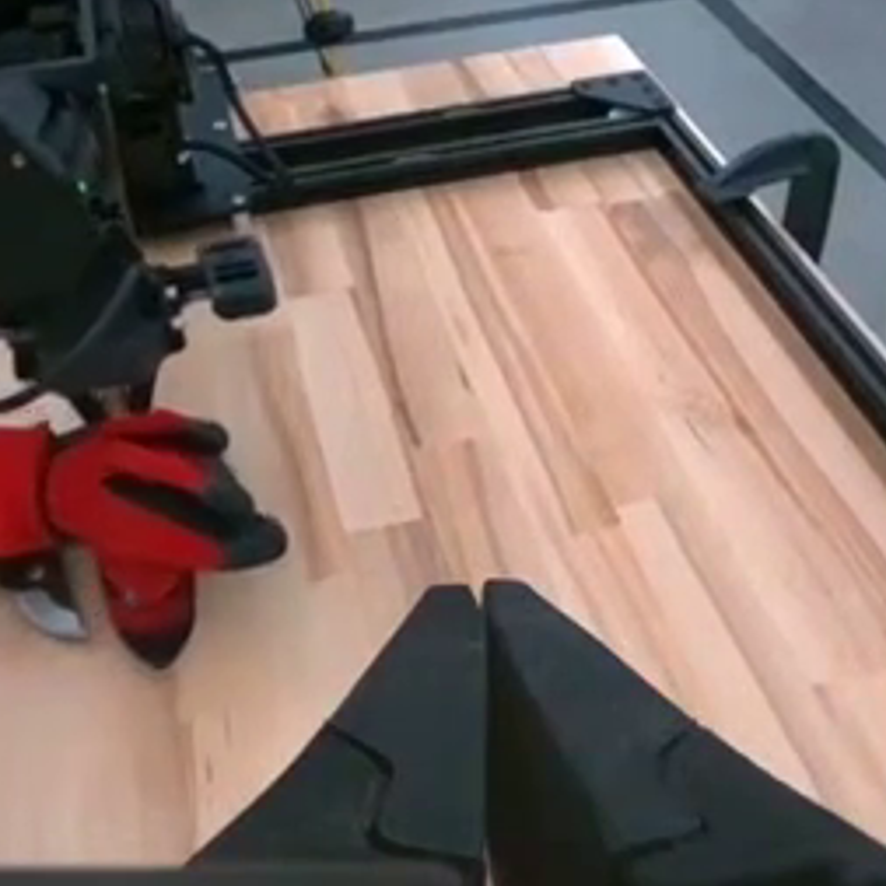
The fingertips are 35 cm off the table.
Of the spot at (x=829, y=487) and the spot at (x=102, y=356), the spot at (x=829, y=487) is lower.
